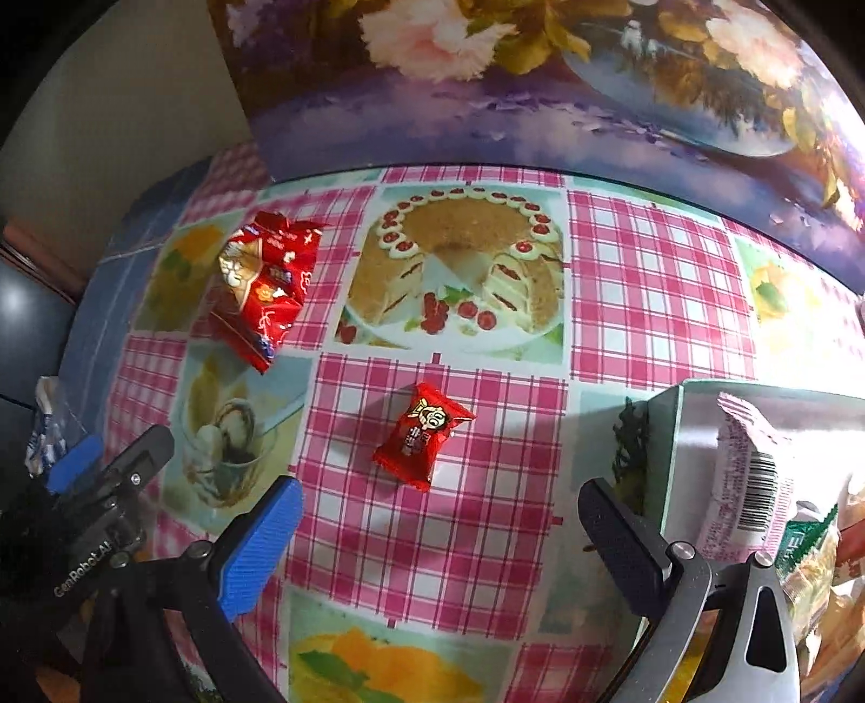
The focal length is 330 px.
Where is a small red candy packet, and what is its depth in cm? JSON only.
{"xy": [425, 425], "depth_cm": 13.1}
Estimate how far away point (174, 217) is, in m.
0.256
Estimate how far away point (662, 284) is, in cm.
14.5
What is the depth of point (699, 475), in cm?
11.5
